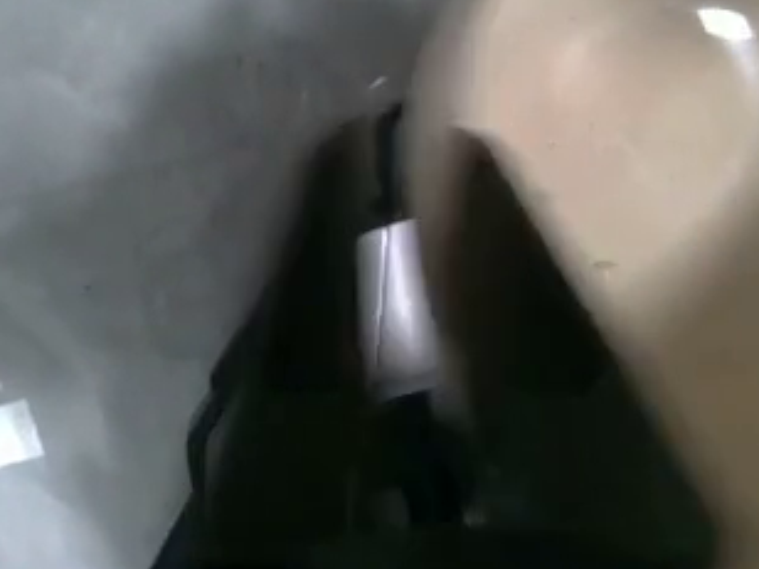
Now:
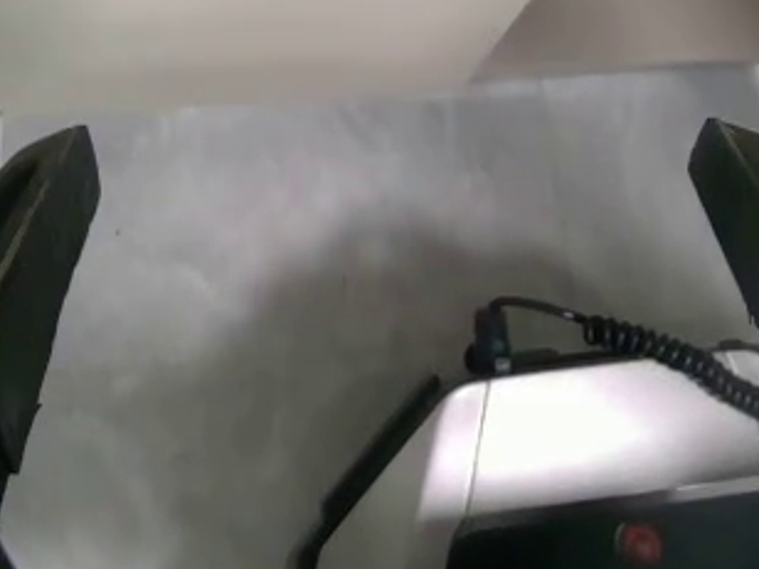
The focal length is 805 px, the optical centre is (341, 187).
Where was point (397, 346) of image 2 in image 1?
[319, 127]
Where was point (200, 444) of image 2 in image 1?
[108, 270]
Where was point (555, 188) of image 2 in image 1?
out of view
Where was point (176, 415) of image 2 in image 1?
[72, 244]
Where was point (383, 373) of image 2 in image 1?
[305, 162]
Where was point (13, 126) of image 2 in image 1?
out of view
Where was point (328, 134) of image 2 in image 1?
out of view
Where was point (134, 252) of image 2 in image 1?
out of view
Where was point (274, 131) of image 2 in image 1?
out of view
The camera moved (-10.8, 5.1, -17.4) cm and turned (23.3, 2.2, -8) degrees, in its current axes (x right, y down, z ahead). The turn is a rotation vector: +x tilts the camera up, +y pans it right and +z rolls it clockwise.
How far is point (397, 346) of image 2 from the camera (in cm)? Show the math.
Match in image 1: (319, 127)
Lens distortion: small
Corrected for the turn = (319, 127) rotated by (-23.3, -2.2, 8) degrees = (271, 459)
Disparity in x = 271 − 397 = -126 px
Pixels from centre = 271 − 341 = -70 px
Depth = (focal length × move right − pixels from centre × move ahead) ÷ disparity = (805 × (-10.8) − (-70) × (-17.4)) ÷ (-126) = (-8694 − 1218) ÷ (-126) = -9912 ÷ (-126) = 78.7 cm
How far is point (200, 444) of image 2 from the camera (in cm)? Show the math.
Match in image 1: (108, 270)
Lens distortion: small
Corrected for the turn = (108, 270) rotated by (-23.3, -2.2, 8) degrees = (5, 596)
Disparity in x = 5 − 200 = -195 px
Pixels from centre = 5 − 341 = -336 px
Depth = (focal length × move right − pixels from centre × move ahead) ÷ disparity = (805 × (-10.8) − (-336) × (-17.4)) ÷ (-195) = (-8694 − 5846.4) ÷ (-195) = -14540.4 ÷ (-195) = 74.6 cm
